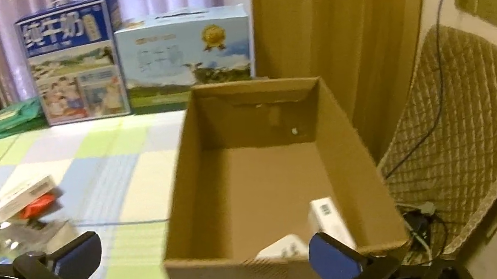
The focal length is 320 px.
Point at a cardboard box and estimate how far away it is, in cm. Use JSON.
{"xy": [176, 51], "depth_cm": 62.5}
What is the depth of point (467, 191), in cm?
52.2
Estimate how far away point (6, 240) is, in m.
0.393
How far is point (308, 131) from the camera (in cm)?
54.7
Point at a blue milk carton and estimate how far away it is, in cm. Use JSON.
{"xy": [70, 47], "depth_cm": 61.2}
